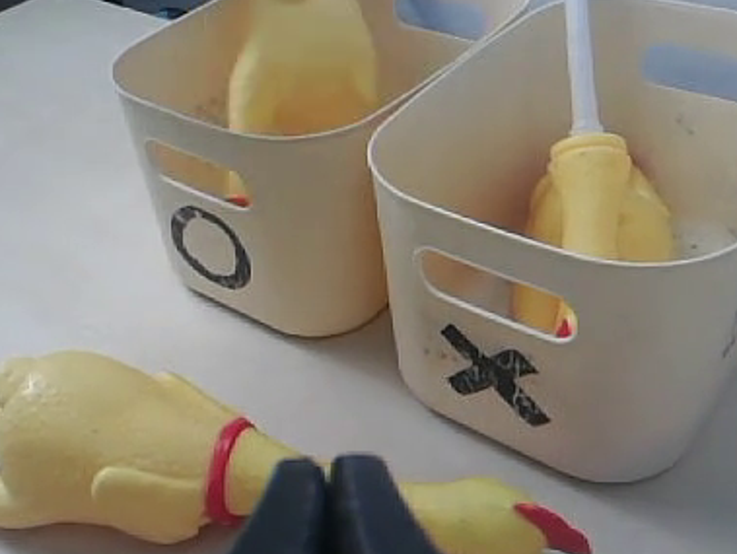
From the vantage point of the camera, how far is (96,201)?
69.4cm

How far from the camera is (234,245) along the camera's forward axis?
530 mm

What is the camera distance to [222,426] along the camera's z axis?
0.417m

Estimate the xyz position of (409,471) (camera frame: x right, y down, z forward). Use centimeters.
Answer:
(2.0, 9.6, 47.4)

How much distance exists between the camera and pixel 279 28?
1.771 feet

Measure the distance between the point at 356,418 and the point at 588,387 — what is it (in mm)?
137

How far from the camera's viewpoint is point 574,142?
0.488 metres

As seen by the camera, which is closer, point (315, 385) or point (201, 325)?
point (315, 385)

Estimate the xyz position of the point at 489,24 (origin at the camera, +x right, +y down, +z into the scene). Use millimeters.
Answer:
(79, -166, 632)

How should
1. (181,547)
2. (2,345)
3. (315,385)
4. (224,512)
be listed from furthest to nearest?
1. (2,345)
2. (315,385)
3. (181,547)
4. (224,512)

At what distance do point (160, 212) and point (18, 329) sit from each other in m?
0.117

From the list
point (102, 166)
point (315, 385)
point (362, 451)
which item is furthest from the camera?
point (102, 166)

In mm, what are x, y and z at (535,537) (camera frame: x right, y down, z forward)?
(68, 106, 394)

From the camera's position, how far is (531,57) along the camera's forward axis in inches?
22.13

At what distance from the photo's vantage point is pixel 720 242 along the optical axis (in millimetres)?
601

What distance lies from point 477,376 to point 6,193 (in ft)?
1.397

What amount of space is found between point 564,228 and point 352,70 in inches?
6.19

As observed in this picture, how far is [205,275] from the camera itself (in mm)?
572

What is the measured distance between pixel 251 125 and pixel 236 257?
0.077 metres

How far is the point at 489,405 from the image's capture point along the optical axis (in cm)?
46.3

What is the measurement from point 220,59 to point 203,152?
148 millimetres

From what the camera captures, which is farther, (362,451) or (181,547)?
(362,451)

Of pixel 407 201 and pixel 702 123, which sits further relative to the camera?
pixel 702 123
